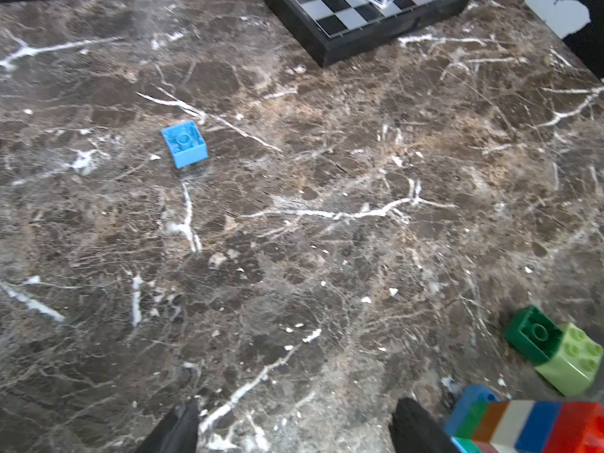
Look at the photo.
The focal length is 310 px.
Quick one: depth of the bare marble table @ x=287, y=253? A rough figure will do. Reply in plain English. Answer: From the viewpoint of this photo, the bare marble table @ x=287, y=253 is 290 millimetres away.
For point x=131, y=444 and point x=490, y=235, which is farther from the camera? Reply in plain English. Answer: When point x=131, y=444 and point x=490, y=235 are compared by camera distance, the farther is point x=490, y=235.
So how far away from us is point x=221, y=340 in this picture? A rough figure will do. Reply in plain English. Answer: Measured from the camera, point x=221, y=340 is 248 millimetres away.
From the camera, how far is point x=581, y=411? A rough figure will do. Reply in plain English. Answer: Along the camera's viewing axis, point x=581, y=411 is 160 millimetres out.
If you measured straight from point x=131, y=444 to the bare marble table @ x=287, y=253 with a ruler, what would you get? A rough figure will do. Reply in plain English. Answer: Between point x=131, y=444 and the bare marble table @ x=287, y=253, the distance is 177 millimetres.
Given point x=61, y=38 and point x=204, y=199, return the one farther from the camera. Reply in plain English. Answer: Between point x=61, y=38 and point x=204, y=199, the more distant from the lens is point x=61, y=38.
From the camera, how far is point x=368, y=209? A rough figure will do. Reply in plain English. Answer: The distance from the camera to point x=368, y=209 is 327 millimetres.
